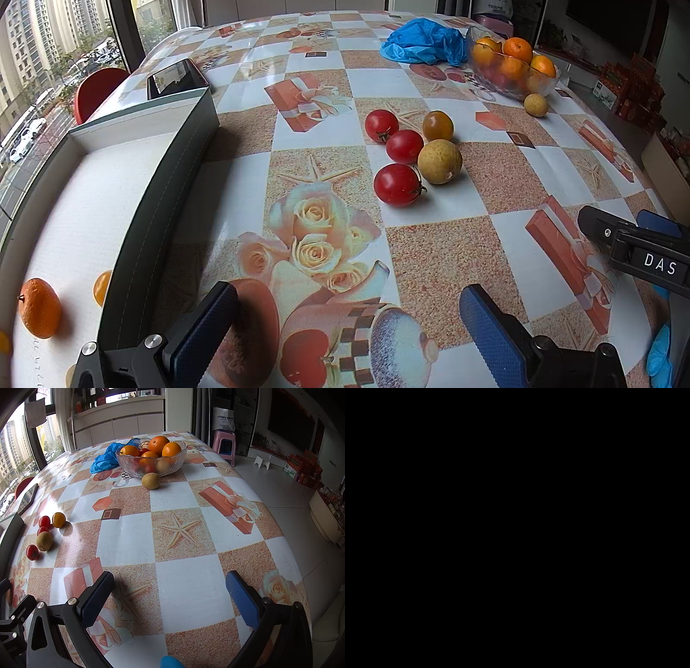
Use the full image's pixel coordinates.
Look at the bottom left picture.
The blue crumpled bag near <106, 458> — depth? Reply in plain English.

Somewhere near 22.7 cm.

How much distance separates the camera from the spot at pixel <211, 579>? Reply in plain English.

The camera is 11.2 cm from the spot at pixel <211, 579>.

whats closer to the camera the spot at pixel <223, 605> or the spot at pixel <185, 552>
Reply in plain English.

Closer: the spot at pixel <223, 605>

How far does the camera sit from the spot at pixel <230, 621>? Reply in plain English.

8.8 cm.

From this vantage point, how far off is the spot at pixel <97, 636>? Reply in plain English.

Its depth is about 7.8 cm.

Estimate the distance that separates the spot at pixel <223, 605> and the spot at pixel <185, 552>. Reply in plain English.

Looks like 6.3 cm.

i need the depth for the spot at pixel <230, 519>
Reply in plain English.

It's 15.2 cm away.

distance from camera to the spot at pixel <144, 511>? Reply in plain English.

Estimated at 16.2 cm.

